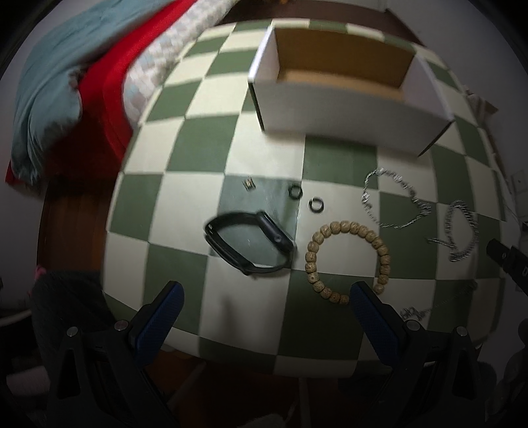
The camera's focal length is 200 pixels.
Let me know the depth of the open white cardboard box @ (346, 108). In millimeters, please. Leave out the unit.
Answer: 136
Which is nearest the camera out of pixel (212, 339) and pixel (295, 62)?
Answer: pixel (212, 339)
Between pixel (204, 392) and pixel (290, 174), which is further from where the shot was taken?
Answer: pixel (204, 392)
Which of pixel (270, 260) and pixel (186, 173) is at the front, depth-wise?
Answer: pixel (270, 260)
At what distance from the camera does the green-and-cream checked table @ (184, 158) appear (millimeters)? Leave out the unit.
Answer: 202
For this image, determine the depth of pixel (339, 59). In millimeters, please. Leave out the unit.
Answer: 176
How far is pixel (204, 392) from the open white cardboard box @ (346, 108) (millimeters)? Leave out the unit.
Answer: 875
